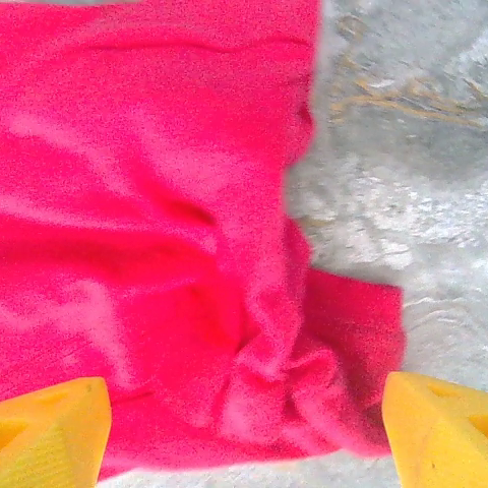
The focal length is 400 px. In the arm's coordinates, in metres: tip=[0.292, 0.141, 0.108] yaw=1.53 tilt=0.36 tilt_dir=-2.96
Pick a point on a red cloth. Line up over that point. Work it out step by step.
Red cloth: pixel (106, 149)
Where the gripper would land: (258, 323)
Error right in the image: about -0.062 m
Error up in the image: about 0.069 m
Image right, in the arm's axes = (cos(yaw), sin(yaw)) = (cos(1.53), sin(1.53)) = (0.041, 0.999)
Image up, in the arm's axes = (-sin(yaw), cos(yaw)) = (-0.999, 0.041)
Move = error right * image right + error up * image up = -0.062 * (0.041, 0.999) + 0.069 * (-0.999, 0.041) = (-0.071, -0.059) m
Goal = tip + move = (0.292, 0.141) + (-0.071, -0.059) = (0.221, 0.082) m
Distance to move = sqrt((-0.071)^2 + (-0.059)^2) = 0.092 m
Lined up to begin with (within 0.02 m)? 0.092 >= 0.02, so no
